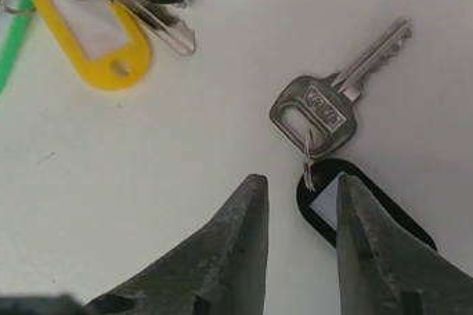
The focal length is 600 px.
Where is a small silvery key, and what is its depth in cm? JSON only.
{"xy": [317, 97], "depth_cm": 17.9}
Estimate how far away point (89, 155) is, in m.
0.175
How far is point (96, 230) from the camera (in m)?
0.172
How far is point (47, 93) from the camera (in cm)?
17.7
